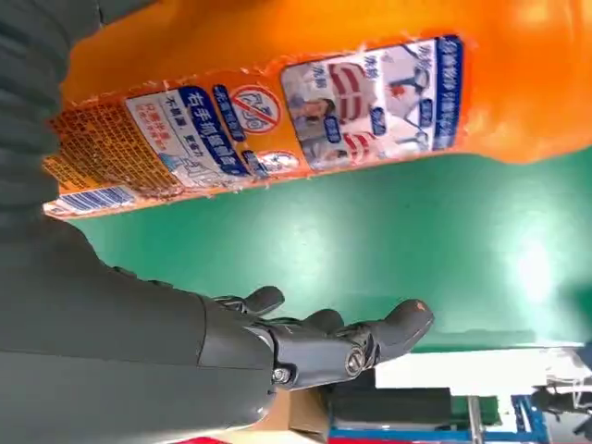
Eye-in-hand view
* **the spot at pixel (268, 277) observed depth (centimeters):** 41.2
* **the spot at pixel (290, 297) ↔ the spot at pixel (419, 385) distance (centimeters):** 35.0
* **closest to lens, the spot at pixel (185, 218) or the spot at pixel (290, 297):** spot at pixel (185, 218)
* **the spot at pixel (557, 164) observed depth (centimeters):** 21.7
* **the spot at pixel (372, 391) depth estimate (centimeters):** 70.8
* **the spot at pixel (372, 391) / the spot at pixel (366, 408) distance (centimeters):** 3.1
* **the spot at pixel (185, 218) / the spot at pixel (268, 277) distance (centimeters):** 12.5
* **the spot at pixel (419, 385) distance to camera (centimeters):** 66.0
